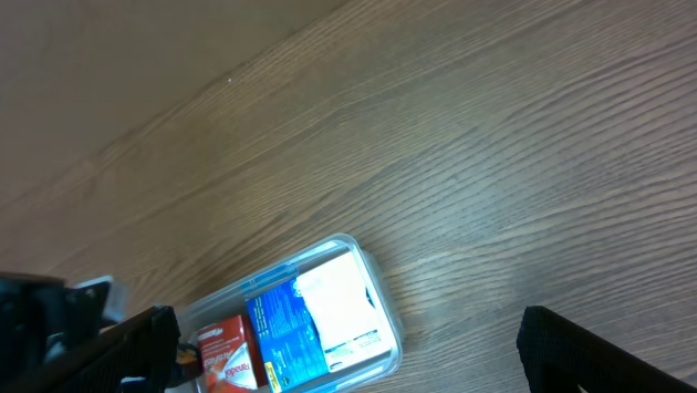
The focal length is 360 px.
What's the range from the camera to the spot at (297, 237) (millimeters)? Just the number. 470
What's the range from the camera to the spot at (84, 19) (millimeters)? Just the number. 412
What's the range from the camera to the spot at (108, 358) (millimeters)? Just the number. 69
